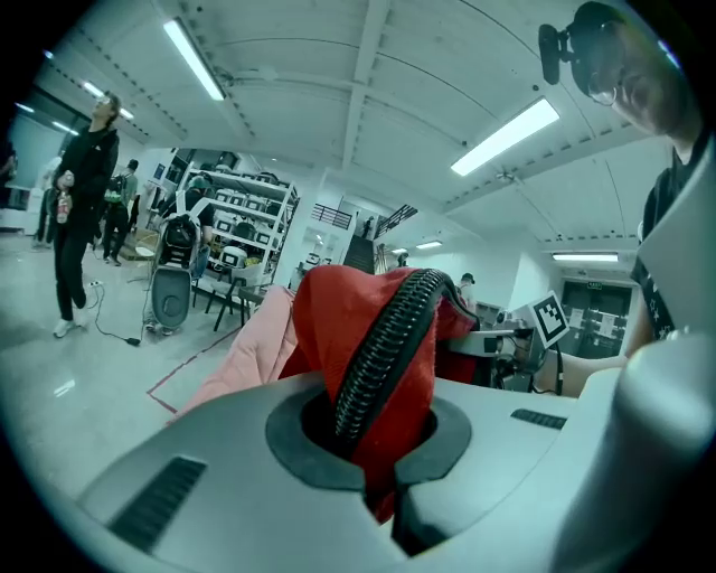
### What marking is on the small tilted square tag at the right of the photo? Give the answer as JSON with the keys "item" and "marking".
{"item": "square tag", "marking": "black and white blocky marker pattern"}

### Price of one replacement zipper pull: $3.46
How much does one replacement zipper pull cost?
$3.46

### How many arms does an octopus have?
An octopus has eight arms.

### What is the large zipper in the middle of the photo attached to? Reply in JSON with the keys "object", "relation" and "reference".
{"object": "zipper", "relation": "on", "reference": "red fabric item"}

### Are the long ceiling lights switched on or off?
The ceiling lights are switched on.

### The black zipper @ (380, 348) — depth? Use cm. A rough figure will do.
About 7 cm

